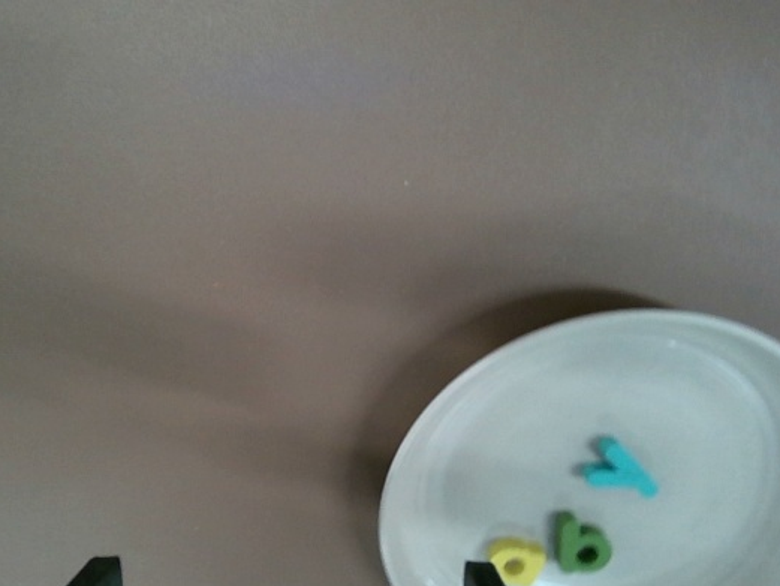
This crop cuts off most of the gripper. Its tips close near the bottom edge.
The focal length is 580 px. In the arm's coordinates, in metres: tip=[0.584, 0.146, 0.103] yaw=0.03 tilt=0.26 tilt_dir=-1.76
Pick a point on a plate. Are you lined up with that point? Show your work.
Plate: pixel (707, 397)
Where the gripper would land: (323, 406)
Gap right in the image: about 0.165 m
Gap up in the image: about 0.009 m
Image right, in the arm's axes = (cos(yaw), sin(yaw)) = (cos(0.03), sin(0.03)) = (1.000, 0.030)
Image up, in the arm's axes = (-sin(yaw), cos(yaw)) = (-0.030, 1.000)
Move = gap right * image right + gap up * image up = 0.165 * (1.000, 0.030) + 0.009 * (-0.030, 1.000) = (0.165, 0.014) m
Goal = tip + move = (0.584, 0.146) + (0.165, 0.014) = (0.749, 0.160) m
Distance to move = sqrt(0.165^2 + 0.014^2) = 0.166 m
Lined up (within 0.02 m)? 0.166 >= 0.02, so no
